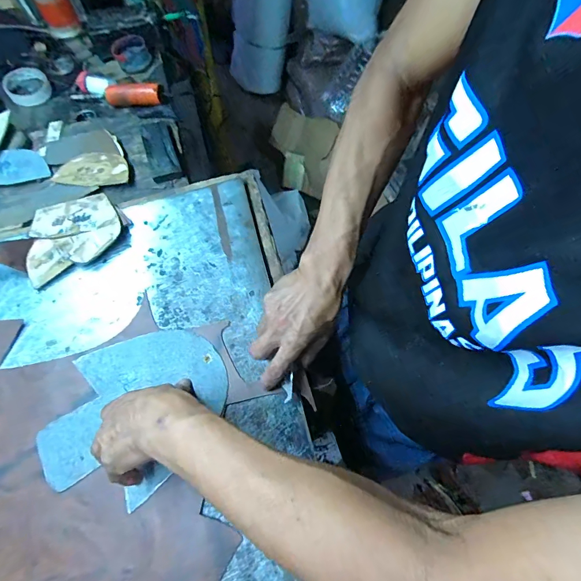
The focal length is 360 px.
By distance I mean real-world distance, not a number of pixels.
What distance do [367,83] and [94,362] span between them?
1.509ft

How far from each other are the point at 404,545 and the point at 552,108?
22.5 cm

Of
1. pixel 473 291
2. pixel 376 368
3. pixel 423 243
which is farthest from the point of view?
pixel 376 368

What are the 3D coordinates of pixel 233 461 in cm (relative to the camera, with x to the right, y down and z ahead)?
(-3.9, 11.6, 24.6)

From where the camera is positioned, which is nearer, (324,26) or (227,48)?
(324,26)

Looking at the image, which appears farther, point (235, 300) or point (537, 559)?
point (235, 300)

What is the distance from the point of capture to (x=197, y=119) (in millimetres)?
1590

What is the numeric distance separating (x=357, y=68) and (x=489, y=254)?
168.1 centimetres

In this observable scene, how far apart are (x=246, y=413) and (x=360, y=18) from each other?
1.865 meters

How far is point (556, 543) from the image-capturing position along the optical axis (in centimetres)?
14.0

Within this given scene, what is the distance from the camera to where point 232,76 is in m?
1.900

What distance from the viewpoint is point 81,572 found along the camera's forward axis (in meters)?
0.367

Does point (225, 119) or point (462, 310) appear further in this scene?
point (225, 119)

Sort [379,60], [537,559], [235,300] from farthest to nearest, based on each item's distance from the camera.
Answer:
[235,300] → [379,60] → [537,559]

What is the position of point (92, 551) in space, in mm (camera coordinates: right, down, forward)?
(-206, 272, 374)

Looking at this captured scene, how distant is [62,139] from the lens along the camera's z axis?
0.692 m

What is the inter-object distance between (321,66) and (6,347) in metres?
1.805

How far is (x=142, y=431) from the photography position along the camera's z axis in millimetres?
302

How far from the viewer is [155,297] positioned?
506mm

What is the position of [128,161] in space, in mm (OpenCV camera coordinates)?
(-295, -234, 656)

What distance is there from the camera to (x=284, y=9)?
6.075ft

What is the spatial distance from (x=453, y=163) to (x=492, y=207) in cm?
3.9

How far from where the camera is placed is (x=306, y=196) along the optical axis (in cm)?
174.7
